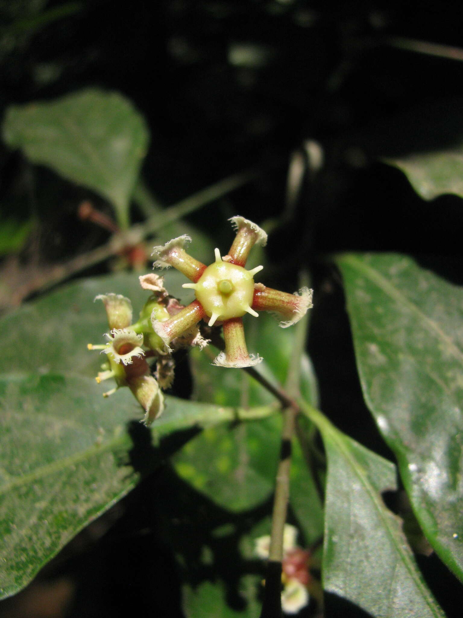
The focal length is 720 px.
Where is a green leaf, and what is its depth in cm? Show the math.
Location: (249, 443)
Edges: (247, 320), (252, 506)
Size in the image = √((252 - 247)² + (506 - 320)²) = 186 px
Physical size ≈ 3.0 cm
Distance from the camera = focal length · physical size / size in the image = 720 · 3.0 / 186 = 11.6 cm
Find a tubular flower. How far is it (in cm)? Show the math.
Location: (225, 294)
Edges: (153, 264), (297, 320)
Size in the image = √((297 - 153)² + (320 - 264)²) = 155 px
Physical size ≈ 1.7 cm
Distance from the camera = focal length · physical size / size in the image = 720 · 1.7 / 155 = 7.9 cm
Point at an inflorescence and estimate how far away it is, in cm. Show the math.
Location: (182, 322)
Edges: (97, 377), (262, 268)
Size in the image = √((262 - 97)² + (377 - 268)²) = 198 px
Physical size ≈ 2.2 cm
Distance from the camera = focal length · physical size / size in the image = 720 · 2.2 / 198 = 8.0 cm
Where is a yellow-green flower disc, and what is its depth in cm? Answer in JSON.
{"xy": [225, 290], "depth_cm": 7.9}
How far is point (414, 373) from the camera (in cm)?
9.9
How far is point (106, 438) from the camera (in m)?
0.097
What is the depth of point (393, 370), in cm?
10.0
